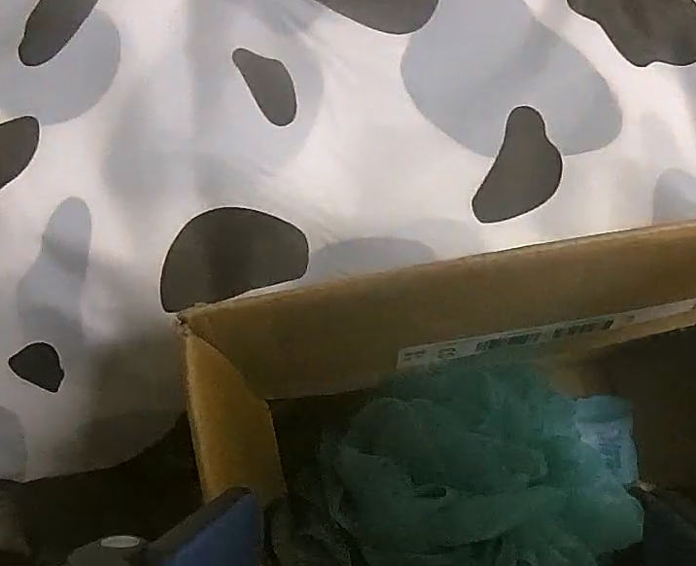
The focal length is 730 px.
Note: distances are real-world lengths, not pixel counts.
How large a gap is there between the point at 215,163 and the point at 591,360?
0.698 ft

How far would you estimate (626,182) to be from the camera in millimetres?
252

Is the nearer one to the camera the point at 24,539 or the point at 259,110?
the point at 259,110

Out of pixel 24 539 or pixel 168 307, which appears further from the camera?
pixel 24 539

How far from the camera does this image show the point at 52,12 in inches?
9.43

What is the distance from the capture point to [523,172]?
0.25 m

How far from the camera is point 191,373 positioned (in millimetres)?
188

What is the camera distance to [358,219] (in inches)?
9.41

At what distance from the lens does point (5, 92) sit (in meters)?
0.23

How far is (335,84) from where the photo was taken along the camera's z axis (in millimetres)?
243

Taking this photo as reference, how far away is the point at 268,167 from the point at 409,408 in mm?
93

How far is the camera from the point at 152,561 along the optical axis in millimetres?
102

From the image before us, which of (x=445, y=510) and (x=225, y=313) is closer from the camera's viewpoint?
(x=225, y=313)

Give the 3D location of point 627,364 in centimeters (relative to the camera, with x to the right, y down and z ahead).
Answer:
(13.8, 4.0, 33.9)

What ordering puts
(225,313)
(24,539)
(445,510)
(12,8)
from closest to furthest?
(225,313)
(445,510)
(12,8)
(24,539)

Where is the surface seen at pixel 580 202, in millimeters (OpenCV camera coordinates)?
(84, -30, 252)

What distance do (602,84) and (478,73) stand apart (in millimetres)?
47

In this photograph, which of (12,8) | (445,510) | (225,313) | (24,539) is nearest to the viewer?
(225,313)

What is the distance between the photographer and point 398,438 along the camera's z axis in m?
0.23

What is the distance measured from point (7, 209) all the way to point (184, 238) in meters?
0.06

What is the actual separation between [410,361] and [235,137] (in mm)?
97

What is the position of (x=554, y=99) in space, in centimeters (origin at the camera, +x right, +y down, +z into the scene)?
(7.3, -6.7, 24.8)

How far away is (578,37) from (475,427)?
0.488ft
